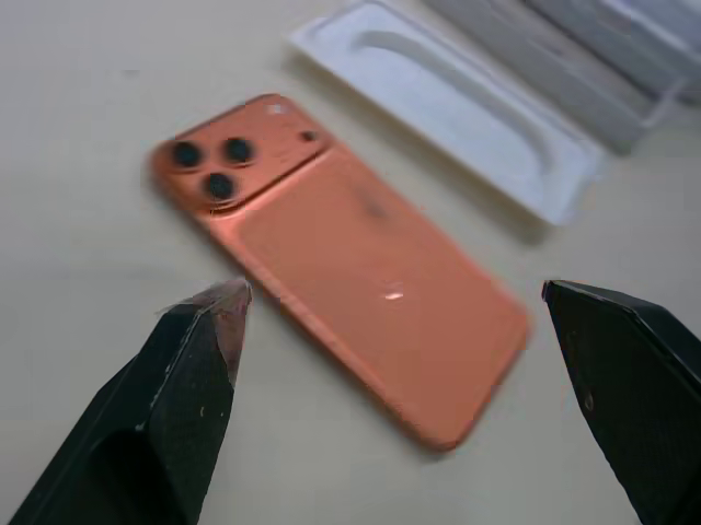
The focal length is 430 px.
The depth of the surface at 593,74 is 32cm.
The depth of the surface at 665,375 is 6cm.
The depth of the surface at 456,405 is 16cm.
The depth of the surface at 628,463 is 7cm.
